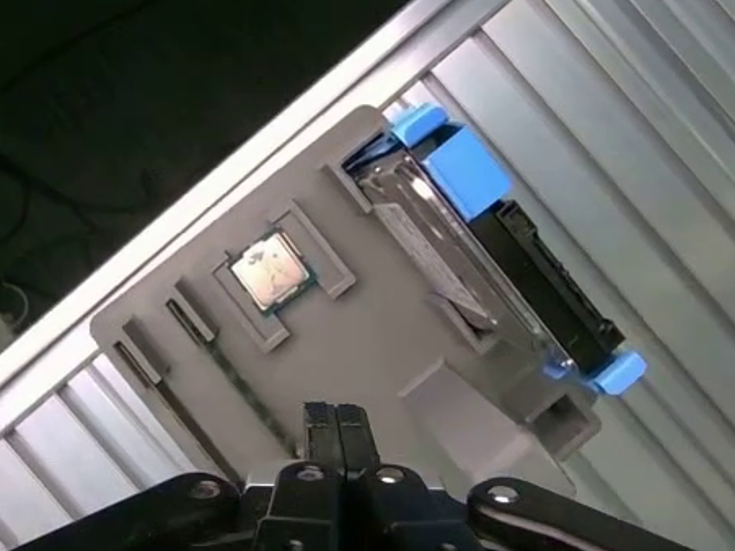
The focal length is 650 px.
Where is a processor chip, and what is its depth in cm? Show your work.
Pixel: (269, 269)
Opposite edges: (253, 245), (291, 298)
Size in the image = sqrt((291 - 253)^2 + (298 - 245)^2) = 65 px
True size: about 3.6 cm
Depth = focal length * true size / size in the image = 650 * 3.6 / 65 = 36.0 cm
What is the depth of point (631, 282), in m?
0.376
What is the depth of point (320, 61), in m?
1.218
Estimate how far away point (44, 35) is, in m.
1.215
